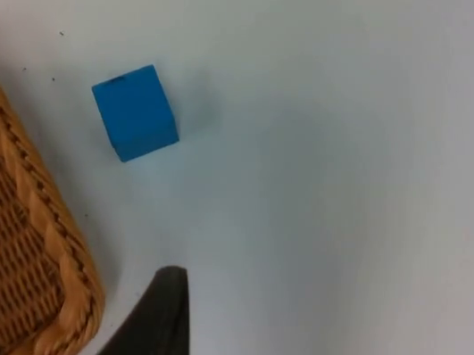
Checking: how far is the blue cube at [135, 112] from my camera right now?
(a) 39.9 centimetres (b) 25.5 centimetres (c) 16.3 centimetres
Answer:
a
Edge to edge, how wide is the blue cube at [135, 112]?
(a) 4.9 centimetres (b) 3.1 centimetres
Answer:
a
